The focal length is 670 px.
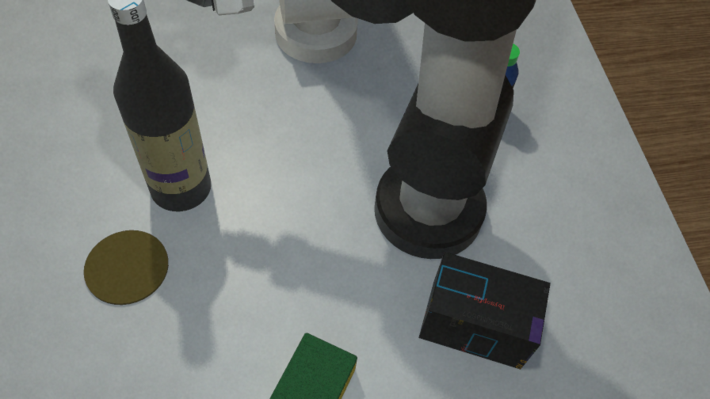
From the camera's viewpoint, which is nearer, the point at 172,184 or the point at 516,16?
the point at 516,16

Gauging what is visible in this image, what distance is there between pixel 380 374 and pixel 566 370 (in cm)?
20.7

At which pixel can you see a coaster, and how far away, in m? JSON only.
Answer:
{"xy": [126, 267], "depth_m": 0.781}

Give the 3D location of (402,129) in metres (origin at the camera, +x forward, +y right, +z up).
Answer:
(0.662, 0.047, 0.069)

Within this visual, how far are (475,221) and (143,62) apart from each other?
1.353 feet

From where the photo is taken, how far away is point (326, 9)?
0.905 m

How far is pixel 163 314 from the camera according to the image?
2.484 ft

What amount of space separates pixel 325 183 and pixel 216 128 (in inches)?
6.63

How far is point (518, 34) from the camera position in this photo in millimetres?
1030

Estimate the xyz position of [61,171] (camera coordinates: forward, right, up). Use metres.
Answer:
(0.851, -0.371, 0.036)

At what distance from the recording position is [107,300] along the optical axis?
0.758m

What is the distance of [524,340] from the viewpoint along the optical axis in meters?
0.683

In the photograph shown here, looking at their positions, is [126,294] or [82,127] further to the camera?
[82,127]

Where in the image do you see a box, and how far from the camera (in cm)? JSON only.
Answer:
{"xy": [486, 311], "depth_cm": 69.6}

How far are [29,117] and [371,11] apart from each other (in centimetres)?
52.8

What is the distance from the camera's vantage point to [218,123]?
0.906 metres

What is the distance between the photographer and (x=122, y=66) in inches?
25.73

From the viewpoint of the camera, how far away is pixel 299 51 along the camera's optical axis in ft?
3.129

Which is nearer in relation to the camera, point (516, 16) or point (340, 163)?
point (516, 16)

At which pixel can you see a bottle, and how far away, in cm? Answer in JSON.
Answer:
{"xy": [158, 113], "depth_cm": 67.5}
